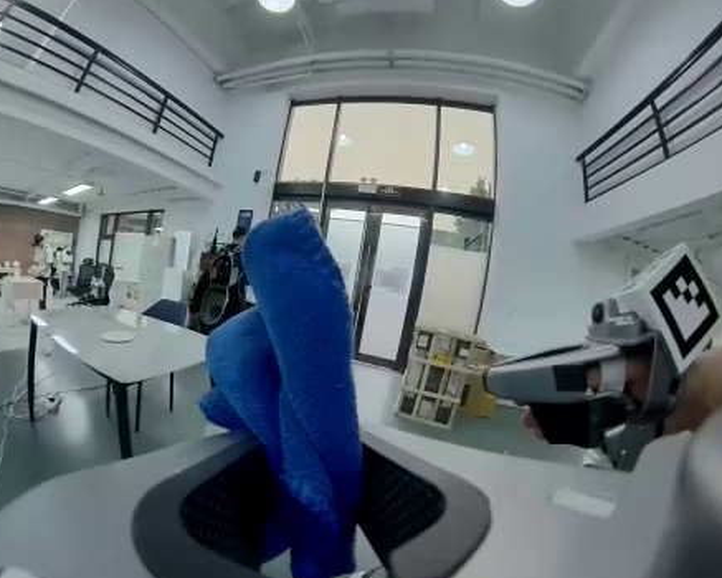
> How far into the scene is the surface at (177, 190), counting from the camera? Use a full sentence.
From where the picture was taken, the surface at (177, 190) is about 388.3 centimetres away.
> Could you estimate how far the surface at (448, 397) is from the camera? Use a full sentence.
In this image, the depth of the surface at (448, 397) is roughly 220.9 centimetres.
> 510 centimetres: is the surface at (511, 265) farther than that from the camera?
Nope
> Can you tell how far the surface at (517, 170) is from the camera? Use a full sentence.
Seen from the camera, the surface at (517, 170) lies at a depth of 336.4 centimetres.
